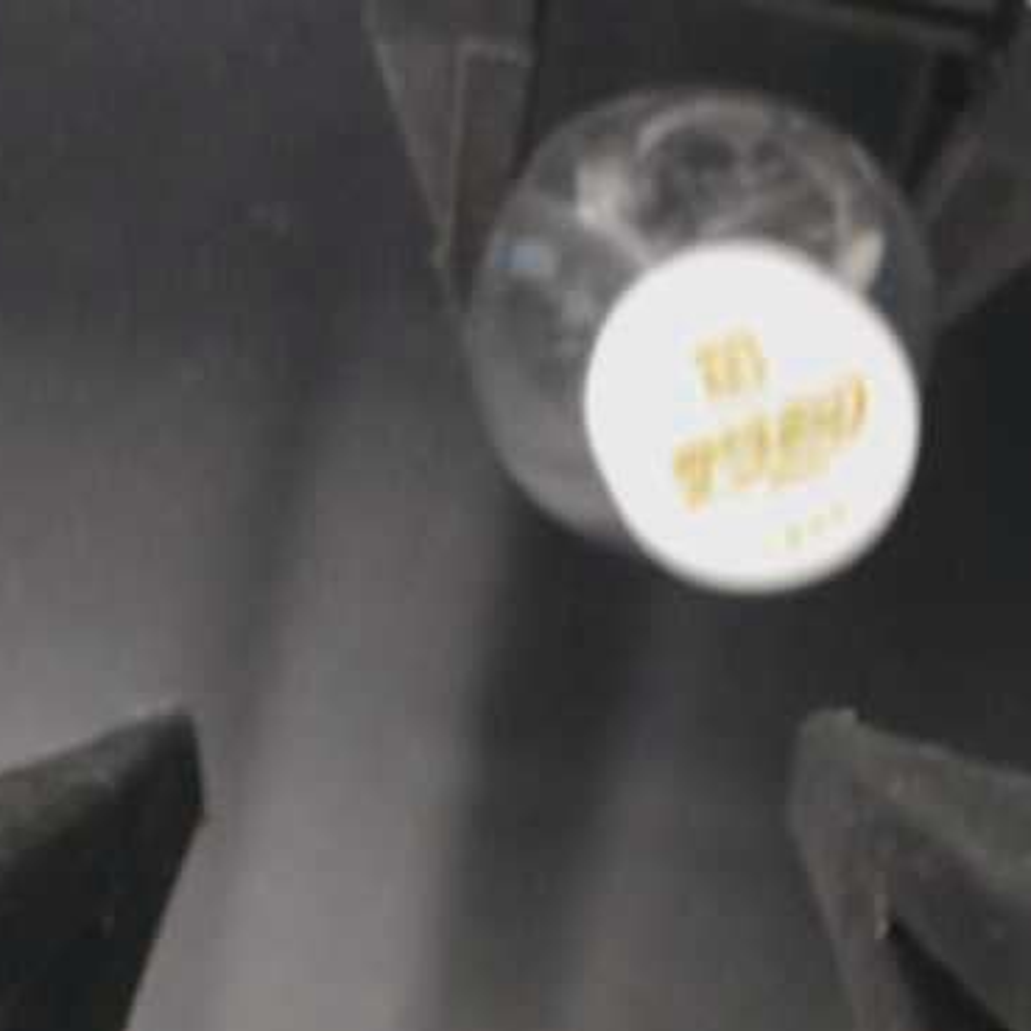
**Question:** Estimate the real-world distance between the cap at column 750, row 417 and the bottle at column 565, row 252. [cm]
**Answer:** 7.1cm.

